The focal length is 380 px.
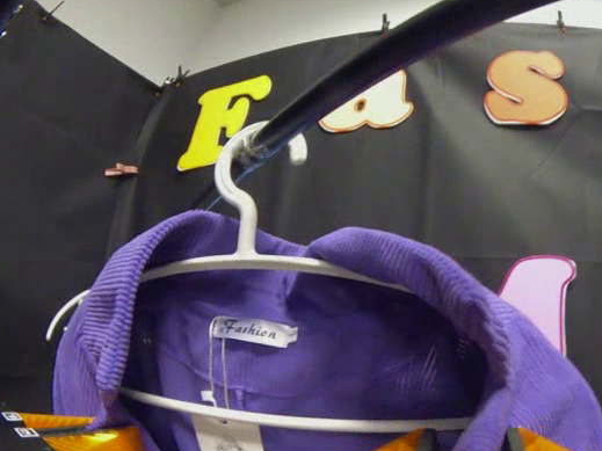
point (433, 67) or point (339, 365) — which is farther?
point (433, 67)

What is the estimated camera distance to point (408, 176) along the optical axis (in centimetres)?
74.3

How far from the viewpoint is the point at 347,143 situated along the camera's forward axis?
0.844 metres

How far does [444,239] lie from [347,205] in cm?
22.5

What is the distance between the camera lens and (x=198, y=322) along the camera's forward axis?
22.1 cm

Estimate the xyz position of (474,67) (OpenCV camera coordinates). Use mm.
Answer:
(383, -461, 780)

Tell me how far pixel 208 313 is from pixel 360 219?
57.0 centimetres

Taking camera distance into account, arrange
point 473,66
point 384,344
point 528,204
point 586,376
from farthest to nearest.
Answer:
point 473,66, point 528,204, point 586,376, point 384,344

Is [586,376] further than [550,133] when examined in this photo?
No

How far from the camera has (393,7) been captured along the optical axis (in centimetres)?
114.6

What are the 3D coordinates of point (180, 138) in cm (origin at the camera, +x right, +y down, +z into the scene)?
(-40.0, -29.6, 109.1)

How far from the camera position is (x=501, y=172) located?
656 mm

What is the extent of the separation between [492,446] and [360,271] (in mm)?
107

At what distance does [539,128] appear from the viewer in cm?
65.3

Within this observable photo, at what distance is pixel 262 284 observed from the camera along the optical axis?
22.7 centimetres

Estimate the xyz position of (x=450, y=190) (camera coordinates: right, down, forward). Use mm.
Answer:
(291, -82, 690)

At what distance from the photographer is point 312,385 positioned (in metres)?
0.185

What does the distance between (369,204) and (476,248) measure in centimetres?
24.5

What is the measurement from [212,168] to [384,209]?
0.520 metres

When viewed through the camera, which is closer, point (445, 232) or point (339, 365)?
point (339, 365)

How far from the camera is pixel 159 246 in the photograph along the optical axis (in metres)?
0.200

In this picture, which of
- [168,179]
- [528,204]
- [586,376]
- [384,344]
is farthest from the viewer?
[168,179]

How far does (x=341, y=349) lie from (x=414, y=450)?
0.085 metres
